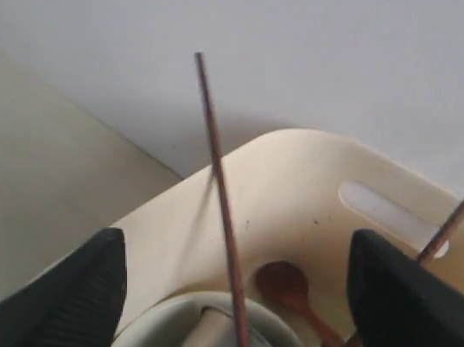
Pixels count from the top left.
Compute the distance along the gripper's forward axis from the finger tips to the spoon at (x=282, y=282). Measure in centimeters.
=> Projected onto the approach axis, the distance from the fingertips to the spoon at (x=282, y=282) comes to 18.9 centimetres.
Compute the distance along the gripper's forward axis from the finger tips to the chopsticks at (x=221, y=201). Measure in centimeters.
=> Projected onto the approach axis, the distance from the fingertips to the chopsticks at (x=221, y=201) comes to 14.8 centimetres.
Does the hand's line of travel pass the chopsticks at (x=221, y=201) at a distance of 5 centimetres or less?
=> no
In the image from the wrist camera, what shift lines the gripper up on the spoon at (x=282, y=282) in centimeters?
=> Lining up the fingers on the spoon at (x=282, y=282) means moving them 4.1 centimetres right and 16.1 centimetres down.
